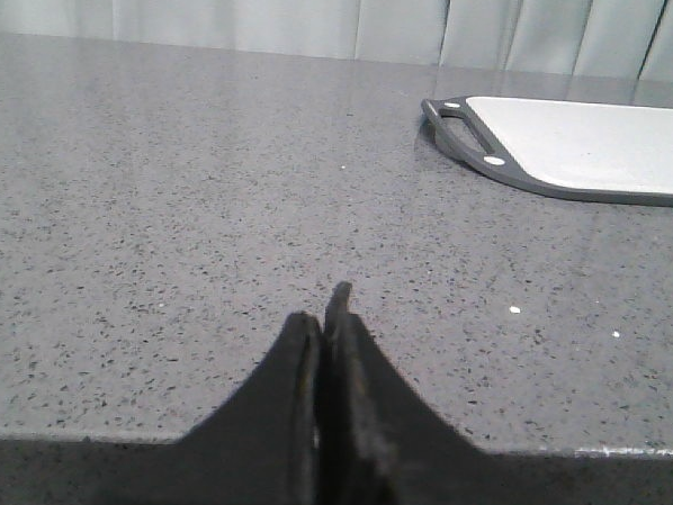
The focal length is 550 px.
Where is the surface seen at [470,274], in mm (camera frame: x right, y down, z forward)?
(68, 11, 283)

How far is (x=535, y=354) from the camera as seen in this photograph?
23.3 centimetres

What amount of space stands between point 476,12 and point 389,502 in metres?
0.751

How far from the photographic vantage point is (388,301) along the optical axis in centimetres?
25.6

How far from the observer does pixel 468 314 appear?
25.3 cm

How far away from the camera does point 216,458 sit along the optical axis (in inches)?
2.58

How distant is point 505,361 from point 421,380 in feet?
0.129

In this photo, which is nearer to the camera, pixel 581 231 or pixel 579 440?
pixel 579 440

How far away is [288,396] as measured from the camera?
0.084 meters

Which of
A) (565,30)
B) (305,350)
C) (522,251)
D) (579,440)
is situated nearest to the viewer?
(305,350)

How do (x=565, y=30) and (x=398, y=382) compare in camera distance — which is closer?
(x=398, y=382)

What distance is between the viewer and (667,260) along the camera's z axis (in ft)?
1.031

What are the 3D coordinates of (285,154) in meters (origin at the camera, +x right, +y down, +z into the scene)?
(-0.038, -0.073, 0.408)

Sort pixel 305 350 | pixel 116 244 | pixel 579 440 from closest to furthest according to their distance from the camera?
pixel 305 350
pixel 579 440
pixel 116 244

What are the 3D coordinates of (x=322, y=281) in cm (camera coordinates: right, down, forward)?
(-0.7, 1.4, 26.6)

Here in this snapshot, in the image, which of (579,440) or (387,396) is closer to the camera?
(387,396)

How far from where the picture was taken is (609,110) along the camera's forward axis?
56.8cm

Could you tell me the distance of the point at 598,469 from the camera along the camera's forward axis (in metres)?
0.192

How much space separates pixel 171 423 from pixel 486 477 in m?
0.144

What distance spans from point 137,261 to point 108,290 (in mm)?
26

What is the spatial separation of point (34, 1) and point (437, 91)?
1.707 feet

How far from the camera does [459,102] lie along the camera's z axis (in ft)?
1.794

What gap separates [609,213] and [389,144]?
16.9 cm
